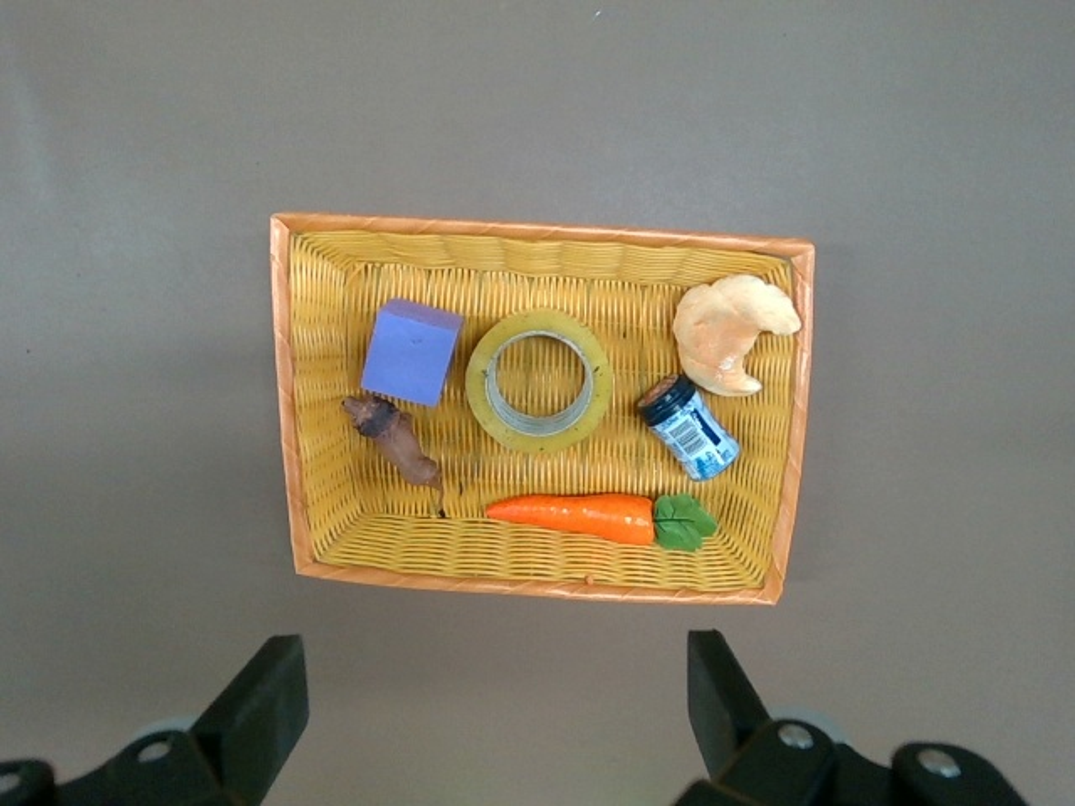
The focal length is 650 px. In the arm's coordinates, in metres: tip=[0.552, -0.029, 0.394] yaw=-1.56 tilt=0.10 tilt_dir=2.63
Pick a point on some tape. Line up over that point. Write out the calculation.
Tape: pixel (521, 432)
Spot straight below the gripper: (546, 383)
Gap right in the image ~ -0.018 m
Gap up in the image ~ -0.031 m
Image right, in the arm's axes = (cos(yaw), sin(yaw)) = (cos(-1.56), sin(-1.56)) = (0.011, -1.000)
Image up, in the arm's axes = (-sin(yaw), cos(yaw)) = (1.000, 0.011)
Move = gap right * image right + gap up * image up = -0.018 * (0.011, -1.000) + (-0.031) * (1.000, 0.011) = (-0.031, 0.018) m
Goal = tip + move = (0.552, -0.029) + (-0.031, 0.018) = (0.521, -0.011) m
Length of the move = sqrt((-0.031)**2 + 0.018**2) = 0.036 m
Lined up already (within 0.02 m)? 0.036 >= 0.02, so no
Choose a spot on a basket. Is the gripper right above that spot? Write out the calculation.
Basket: pixel (367, 528)
Spot straight below the gripper: (546, 383)
Gap right in the image ~ -0.154 m
Gap up in the image ~ -0.121 m
Image right, in the arm's axes = (cos(yaw), sin(yaw)) = (cos(-1.56), sin(-1.56)) = (0.011, -1.000)
Image up, in the arm's axes = (-sin(yaw), cos(yaw)) = (1.000, 0.011)
Move = gap right * image right + gap up * image up = -0.154 * (0.011, -1.000) + (-0.121) * (1.000, 0.011) = (-0.123, 0.153) m
Goal = tip + move = (0.552, -0.029) + (-0.123, 0.153) = (0.429, 0.124) m
Length of the move = sqrt((-0.123)**2 + 0.153**2) = 0.196 m
Lined up (within 0.02 m)? 0.196 >= 0.02, so no
